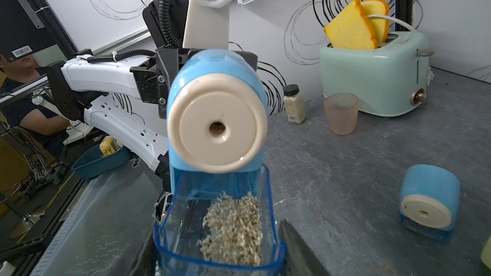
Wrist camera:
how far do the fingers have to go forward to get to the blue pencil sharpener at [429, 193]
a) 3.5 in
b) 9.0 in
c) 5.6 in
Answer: c
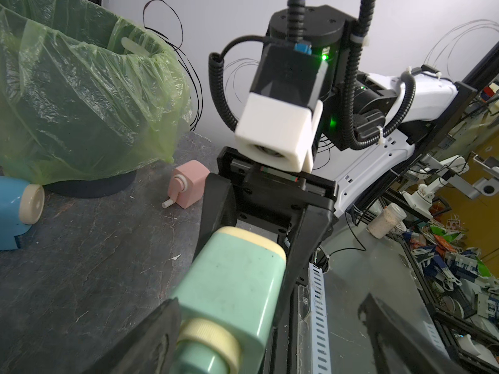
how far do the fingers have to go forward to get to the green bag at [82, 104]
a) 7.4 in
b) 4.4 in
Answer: a
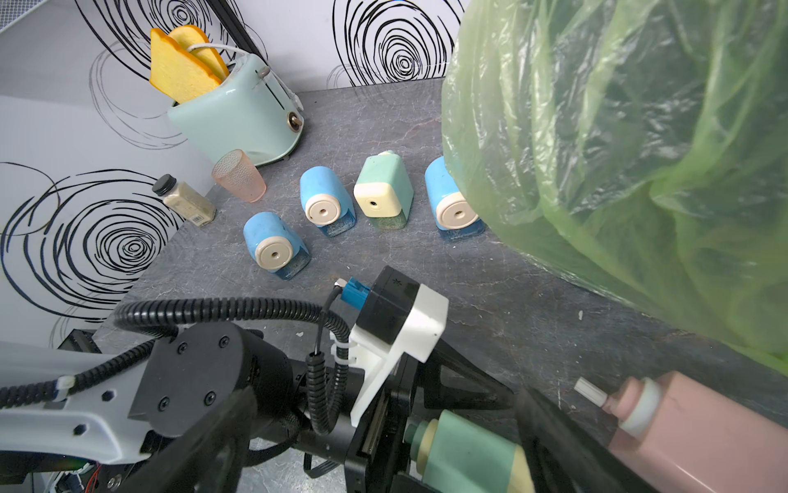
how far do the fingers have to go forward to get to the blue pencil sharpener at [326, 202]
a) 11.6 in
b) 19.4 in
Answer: a
